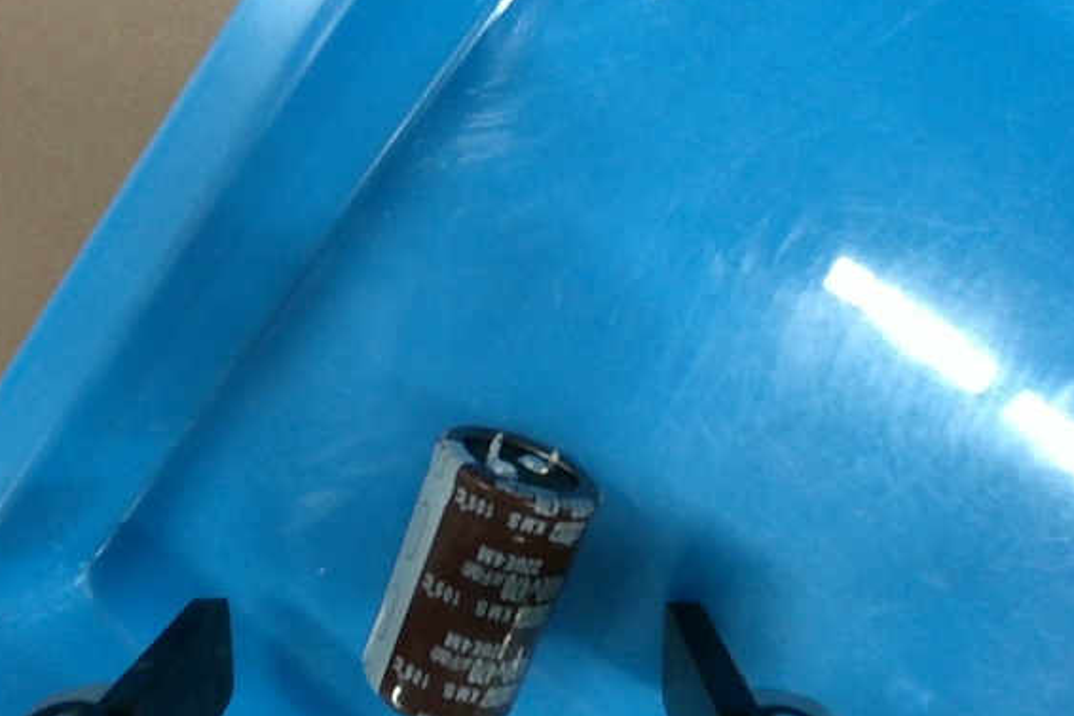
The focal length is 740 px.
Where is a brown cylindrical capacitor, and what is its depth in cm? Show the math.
Location: (490, 584)
Edges: (398, 555), (550, 609)
Apparent size = sqrt((550 - 398)^2 + (609 - 555)^2) = 161 px
True size ≈ 2.8 cm
Distance from the camera = focal length * true size / apparent size = 740 * 2.8 / 161 = 12.9 cm
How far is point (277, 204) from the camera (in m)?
0.126
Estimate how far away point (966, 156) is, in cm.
12.2
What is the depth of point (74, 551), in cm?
15.3
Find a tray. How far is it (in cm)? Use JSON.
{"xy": [733, 185], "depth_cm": 12.9}
